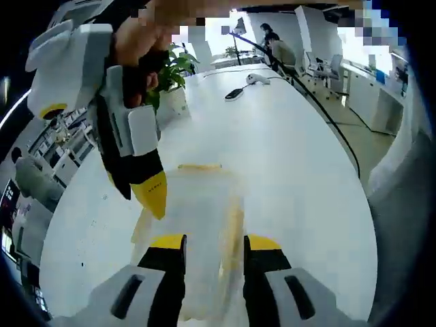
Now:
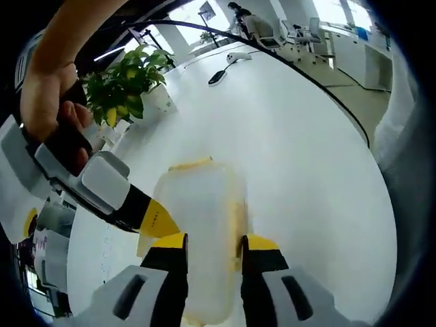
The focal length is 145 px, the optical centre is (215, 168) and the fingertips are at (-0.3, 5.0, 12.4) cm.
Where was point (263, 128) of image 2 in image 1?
[269, 150]
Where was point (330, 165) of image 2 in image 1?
[323, 194]
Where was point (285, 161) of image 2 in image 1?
[284, 183]
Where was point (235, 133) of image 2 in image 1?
[242, 149]
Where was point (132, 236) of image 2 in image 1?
[127, 221]
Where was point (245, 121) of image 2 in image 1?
[254, 141]
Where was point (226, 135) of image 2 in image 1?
[234, 150]
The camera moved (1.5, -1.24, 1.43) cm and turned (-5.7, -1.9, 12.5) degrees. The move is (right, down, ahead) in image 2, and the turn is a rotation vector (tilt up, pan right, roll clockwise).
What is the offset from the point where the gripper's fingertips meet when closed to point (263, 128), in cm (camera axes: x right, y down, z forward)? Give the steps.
Match in image 1: (269, 150)
Lens distortion: small
Corrected for the turn = (269, 150) rotated by (5.7, 1.9, -12.5) degrees = (269, 123)
Shift in x = 269 − 263 = 6 px, too small to triangulate
Estimated depth ≈ 25.6 cm
Right of the camera ≈ 9.2 cm
Down from the camera ≈ -7.7 cm
Offset = (right, down, depth) − fingertips = (9.2, -7.7, 25.6) − (-0.3, 5.0, 12.4) = (9.5, -12.7, 13.2) cm
Would the fingertips close on that exact spot? no
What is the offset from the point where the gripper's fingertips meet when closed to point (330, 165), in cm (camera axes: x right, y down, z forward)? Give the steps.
Match in image 1: (323, 194)
Lens distortion: too large to triangulate
Estimated depth ≈ 16.4 cm
Right of the camera ≈ 17.0 cm
Down from the camera ≈ -0.5 cm
Offset = (right, down, depth) − fingertips = (17.0, -0.5, 16.4) − (-0.3, 5.0, 12.4) = (17.3, -5.5, 4.0) cm
Would the fingertips close on that exact spot? no
